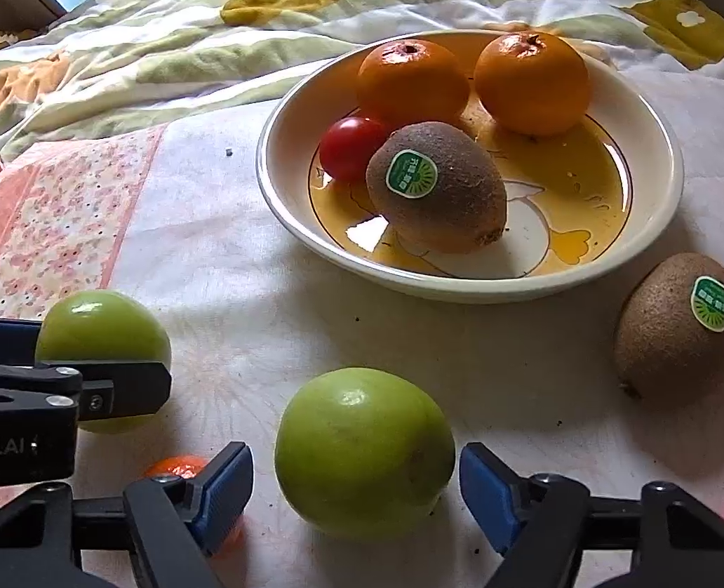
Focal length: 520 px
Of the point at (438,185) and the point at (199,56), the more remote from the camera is the point at (199,56).
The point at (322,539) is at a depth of 16.2 cm.
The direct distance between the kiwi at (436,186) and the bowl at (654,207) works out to 9.5 cm.
